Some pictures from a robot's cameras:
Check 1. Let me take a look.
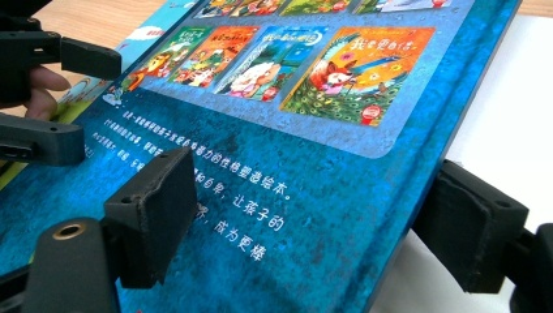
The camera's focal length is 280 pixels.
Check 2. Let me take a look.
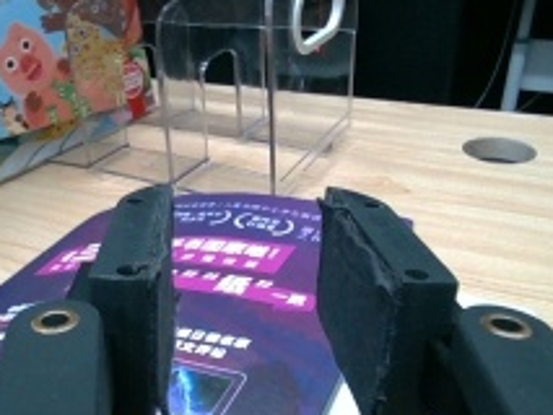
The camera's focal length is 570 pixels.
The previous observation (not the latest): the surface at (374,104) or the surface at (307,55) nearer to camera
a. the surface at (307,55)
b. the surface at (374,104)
b
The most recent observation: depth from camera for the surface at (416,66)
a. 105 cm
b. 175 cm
b
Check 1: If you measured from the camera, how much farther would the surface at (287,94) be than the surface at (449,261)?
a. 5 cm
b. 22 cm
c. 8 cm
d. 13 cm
a
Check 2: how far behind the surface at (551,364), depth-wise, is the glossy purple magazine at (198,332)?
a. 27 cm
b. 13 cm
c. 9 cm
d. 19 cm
b
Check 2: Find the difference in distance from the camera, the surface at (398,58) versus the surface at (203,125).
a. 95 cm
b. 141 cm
b
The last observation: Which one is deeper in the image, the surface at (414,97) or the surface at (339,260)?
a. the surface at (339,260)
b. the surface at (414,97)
b
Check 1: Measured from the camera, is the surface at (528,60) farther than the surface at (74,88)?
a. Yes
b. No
b
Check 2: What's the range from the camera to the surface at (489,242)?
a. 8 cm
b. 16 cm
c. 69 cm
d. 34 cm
d
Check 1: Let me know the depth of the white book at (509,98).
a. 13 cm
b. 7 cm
a
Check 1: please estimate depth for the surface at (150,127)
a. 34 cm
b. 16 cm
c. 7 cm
b
